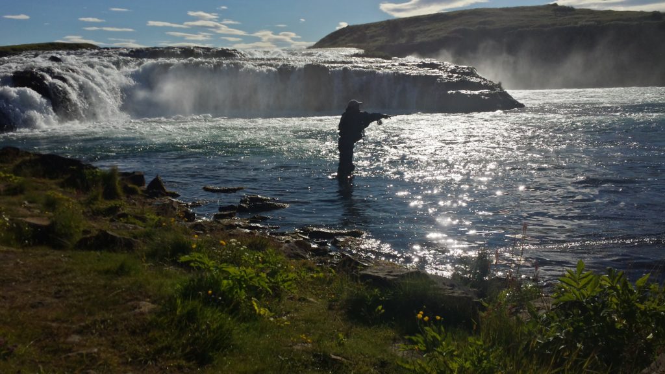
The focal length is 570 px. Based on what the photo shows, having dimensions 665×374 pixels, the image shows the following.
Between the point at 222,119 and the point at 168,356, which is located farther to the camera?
the point at 222,119

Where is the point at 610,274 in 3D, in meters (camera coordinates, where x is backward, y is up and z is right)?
(-5.11, -0.78, 2.50)

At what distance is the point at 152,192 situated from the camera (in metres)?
16.2

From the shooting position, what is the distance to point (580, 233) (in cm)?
1316

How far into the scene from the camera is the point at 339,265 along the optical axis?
1005 centimetres

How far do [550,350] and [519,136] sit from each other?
2707cm

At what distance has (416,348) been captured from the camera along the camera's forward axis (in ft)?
16.0

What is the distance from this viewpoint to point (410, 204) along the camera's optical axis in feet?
55.1

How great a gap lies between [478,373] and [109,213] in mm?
9353

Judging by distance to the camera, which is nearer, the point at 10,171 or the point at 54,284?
the point at 54,284

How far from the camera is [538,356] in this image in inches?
191

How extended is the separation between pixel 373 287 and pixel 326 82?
40.2m

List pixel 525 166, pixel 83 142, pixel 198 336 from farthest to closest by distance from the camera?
pixel 83 142
pixel 525 166
pixel 198 336

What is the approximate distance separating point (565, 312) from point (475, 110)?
42.0 metres

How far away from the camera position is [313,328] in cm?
624

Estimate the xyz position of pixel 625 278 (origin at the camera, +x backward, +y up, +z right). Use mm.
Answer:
(-4965, -801, 2556)

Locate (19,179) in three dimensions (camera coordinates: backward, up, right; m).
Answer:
(-13.09, 0.17, -7.20)

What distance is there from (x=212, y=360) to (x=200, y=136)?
89.3 ft

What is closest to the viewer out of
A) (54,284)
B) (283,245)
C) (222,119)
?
(54,284)

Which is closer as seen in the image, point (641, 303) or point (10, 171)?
point (641, 303)

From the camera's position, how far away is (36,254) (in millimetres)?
7422

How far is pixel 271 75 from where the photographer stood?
46375 millimetres

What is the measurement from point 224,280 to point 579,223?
34.8 ft
